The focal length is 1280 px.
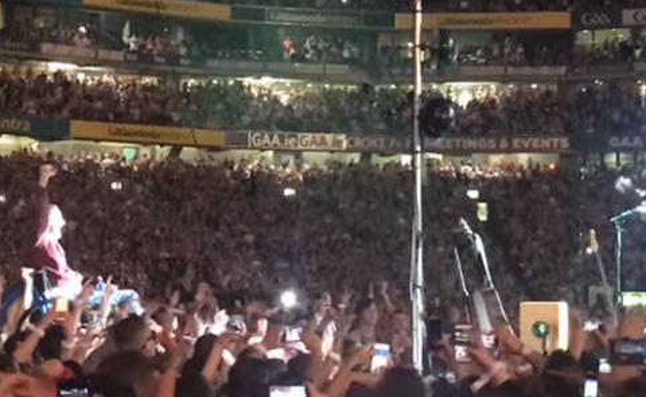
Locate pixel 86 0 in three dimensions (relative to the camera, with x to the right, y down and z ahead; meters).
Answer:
(-6.60, -5.53, 36.02)

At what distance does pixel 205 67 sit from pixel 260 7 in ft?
8.26

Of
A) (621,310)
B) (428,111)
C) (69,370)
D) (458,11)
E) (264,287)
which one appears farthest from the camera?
(458,11)

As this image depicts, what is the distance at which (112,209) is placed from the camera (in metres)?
32.1

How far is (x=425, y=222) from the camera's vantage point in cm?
3168

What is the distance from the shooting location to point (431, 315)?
44.0ft

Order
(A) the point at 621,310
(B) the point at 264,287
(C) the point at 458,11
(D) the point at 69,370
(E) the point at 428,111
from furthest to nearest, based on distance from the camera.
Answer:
1. (C) the point at 458,11
2. (B) the point at 264,287
3. (A) the point at 621,310
4. (E) the point at 428,111
5. (D) the point at 69,370

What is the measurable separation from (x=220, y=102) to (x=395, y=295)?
1111 cm

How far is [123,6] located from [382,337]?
85.3 feet

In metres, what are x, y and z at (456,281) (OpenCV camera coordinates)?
(3.04, 1.89, 28.89)

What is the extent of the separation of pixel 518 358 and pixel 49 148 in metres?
32.6

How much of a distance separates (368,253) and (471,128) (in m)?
7.31

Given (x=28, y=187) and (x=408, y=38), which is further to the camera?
(x=408, y=38)

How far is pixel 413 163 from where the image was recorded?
11.4 metres

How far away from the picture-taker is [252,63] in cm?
3893

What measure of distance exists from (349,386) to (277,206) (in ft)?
92.0

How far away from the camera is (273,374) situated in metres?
6.27

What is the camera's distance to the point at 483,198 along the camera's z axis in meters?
34.7

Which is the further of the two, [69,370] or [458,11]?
[458,11]

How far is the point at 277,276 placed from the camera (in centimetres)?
3131

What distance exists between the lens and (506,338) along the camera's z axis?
7471mm

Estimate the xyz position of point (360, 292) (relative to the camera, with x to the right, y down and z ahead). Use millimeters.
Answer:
(859, 2187, 29637)

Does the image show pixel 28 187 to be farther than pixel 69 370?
Yes
